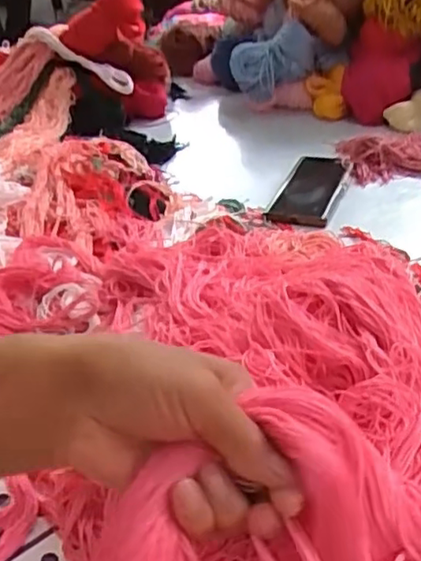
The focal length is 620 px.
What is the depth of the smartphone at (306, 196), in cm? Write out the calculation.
Opposite edges: (329, 157), (292, 224)
True size across the view ≈ 9.0 cm
Size in pixels = √((329 − 292)² + (224 − 157)²) = 77 px
Depth = focal length × true size / size in pixels = 620 × 9.0 / 77 = 72.5 cm
